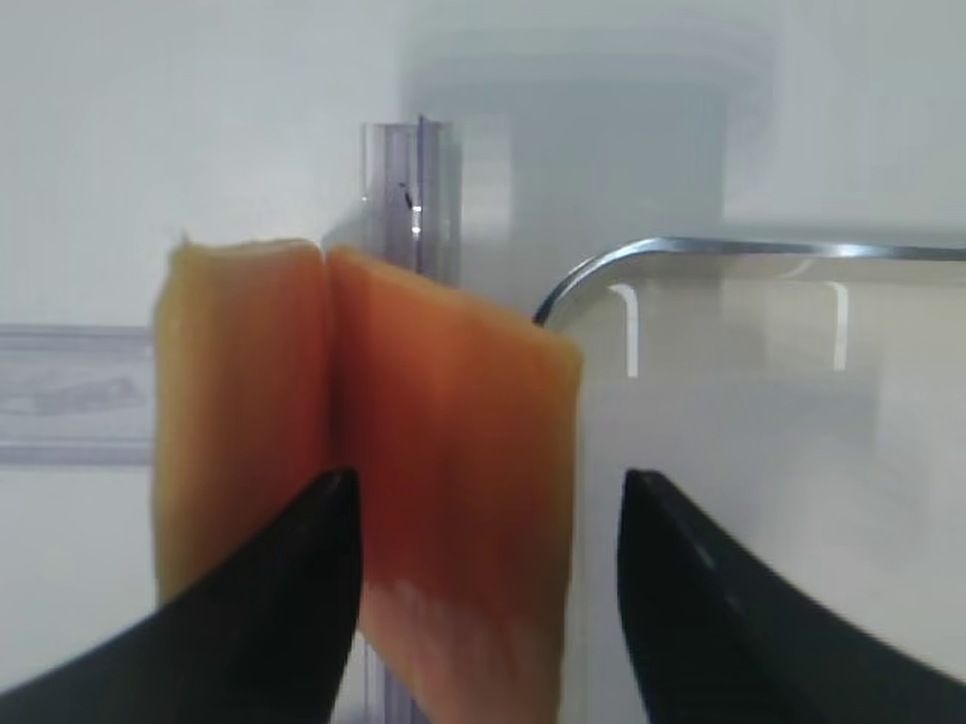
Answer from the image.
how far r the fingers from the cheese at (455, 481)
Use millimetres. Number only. 7
